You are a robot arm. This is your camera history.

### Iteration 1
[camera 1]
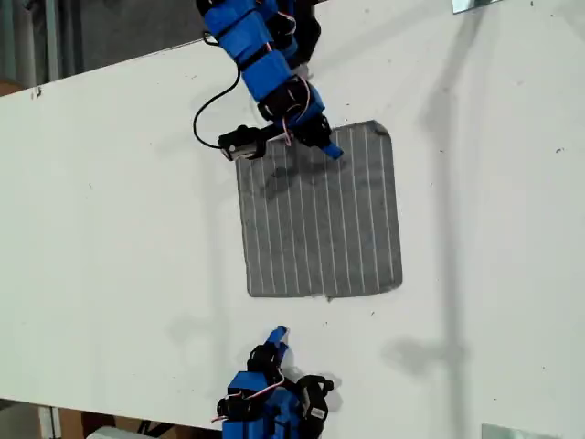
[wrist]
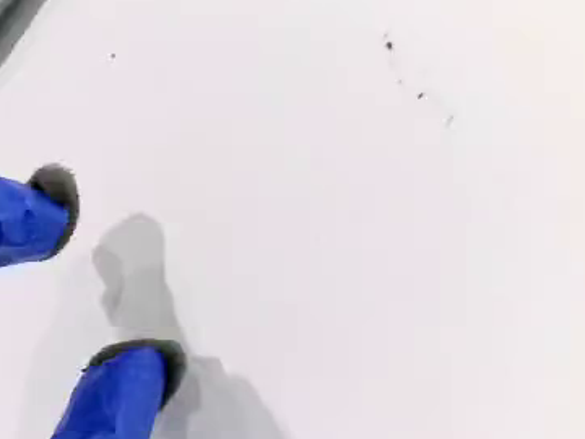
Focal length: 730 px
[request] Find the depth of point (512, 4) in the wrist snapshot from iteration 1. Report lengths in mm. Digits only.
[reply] 120

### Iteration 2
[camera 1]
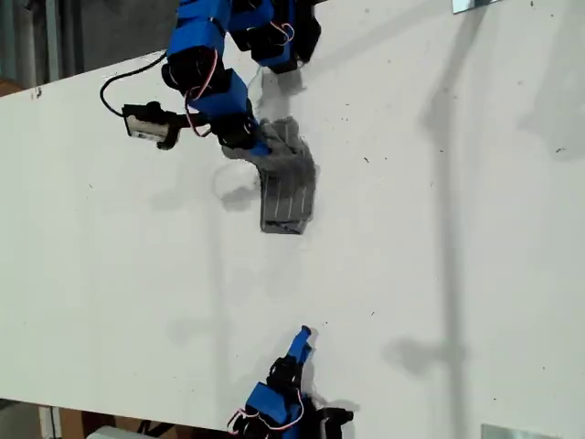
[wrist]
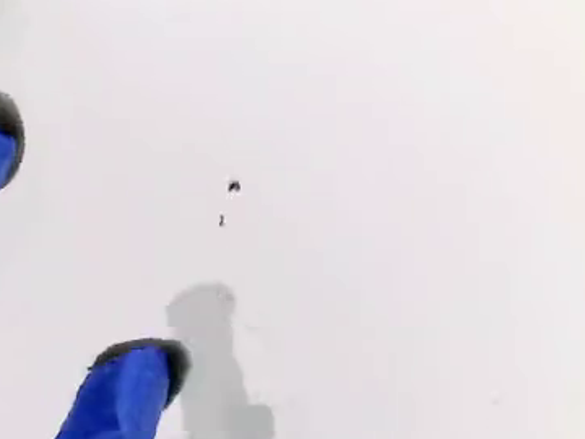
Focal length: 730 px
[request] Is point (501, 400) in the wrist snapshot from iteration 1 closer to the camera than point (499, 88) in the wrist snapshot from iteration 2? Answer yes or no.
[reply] Yes.
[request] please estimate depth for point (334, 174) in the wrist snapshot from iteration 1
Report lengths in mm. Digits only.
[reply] 134
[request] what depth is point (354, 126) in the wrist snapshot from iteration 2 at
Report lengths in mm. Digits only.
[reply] 156
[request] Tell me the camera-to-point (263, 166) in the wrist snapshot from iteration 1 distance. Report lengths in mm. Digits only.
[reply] 141
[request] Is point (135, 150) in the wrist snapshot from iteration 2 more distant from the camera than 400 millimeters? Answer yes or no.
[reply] No.
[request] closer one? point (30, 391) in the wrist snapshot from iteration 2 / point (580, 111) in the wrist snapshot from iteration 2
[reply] point (580, 111) in the wrist snapshot from iteration 2
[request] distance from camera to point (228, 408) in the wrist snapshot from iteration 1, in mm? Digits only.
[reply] 143
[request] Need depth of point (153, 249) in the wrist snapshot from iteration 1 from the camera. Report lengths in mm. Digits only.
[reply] 153
